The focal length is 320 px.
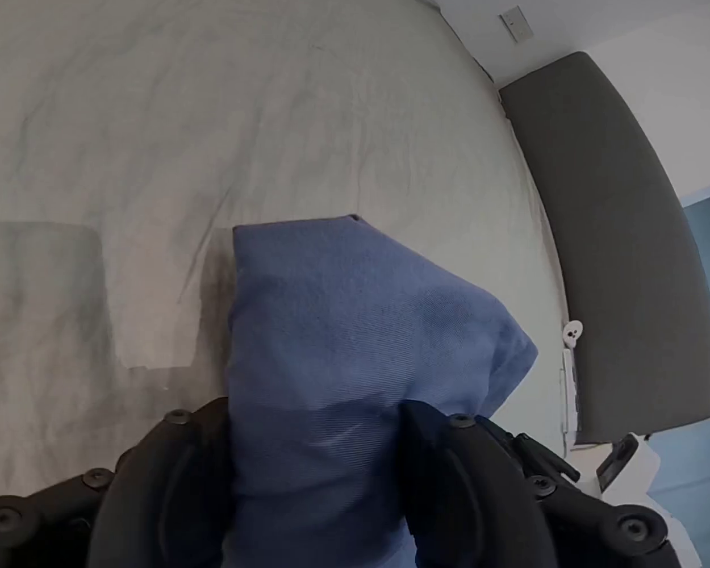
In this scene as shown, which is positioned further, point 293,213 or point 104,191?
point 293,213

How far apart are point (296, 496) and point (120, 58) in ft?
0.580

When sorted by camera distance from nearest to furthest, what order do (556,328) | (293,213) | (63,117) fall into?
(63,117), (293,213), (556,328)

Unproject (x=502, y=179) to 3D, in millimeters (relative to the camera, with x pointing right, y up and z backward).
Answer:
(291, 199, -572)

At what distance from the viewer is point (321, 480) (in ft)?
0.277

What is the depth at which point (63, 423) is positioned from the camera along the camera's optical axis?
0.206 ft

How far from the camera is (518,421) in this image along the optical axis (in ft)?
1.155

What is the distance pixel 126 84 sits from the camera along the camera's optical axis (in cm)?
9.1

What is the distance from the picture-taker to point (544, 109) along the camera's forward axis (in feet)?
3.539

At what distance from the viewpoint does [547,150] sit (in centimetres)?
105.1

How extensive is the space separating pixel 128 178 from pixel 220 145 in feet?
0.150

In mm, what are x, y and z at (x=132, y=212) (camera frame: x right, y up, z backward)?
(-76, 24, -91)

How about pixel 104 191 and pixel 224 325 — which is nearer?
pixel 104 191

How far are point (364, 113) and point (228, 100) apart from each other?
12.4cm

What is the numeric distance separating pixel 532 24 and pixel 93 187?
5.240 ft

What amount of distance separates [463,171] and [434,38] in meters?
0.451

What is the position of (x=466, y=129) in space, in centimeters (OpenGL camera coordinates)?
(18.4, 24.5, -46.4)

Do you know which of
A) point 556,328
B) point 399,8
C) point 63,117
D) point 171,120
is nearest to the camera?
point 63,117

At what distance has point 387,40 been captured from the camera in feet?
1.072

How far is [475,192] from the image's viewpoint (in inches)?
15.19

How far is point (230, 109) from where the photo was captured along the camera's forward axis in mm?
131

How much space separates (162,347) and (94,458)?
0.146 feet

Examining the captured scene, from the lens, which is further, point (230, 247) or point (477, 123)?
point (477, 123)
